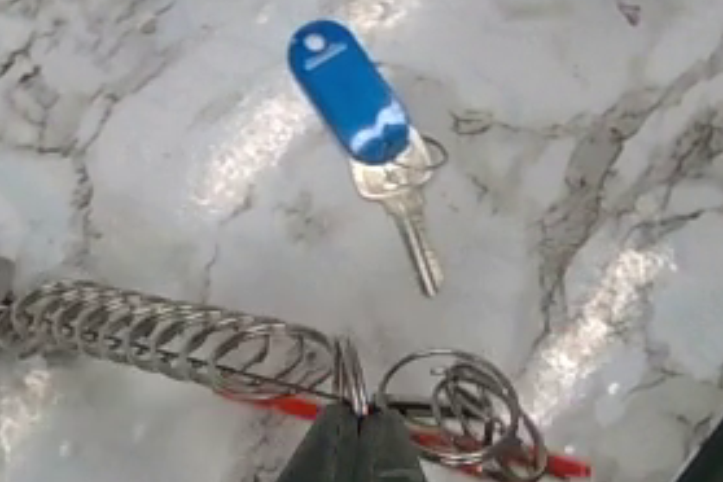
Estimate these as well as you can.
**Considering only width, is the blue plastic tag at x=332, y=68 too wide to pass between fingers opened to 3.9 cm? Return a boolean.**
false

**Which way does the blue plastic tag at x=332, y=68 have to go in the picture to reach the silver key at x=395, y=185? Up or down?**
down

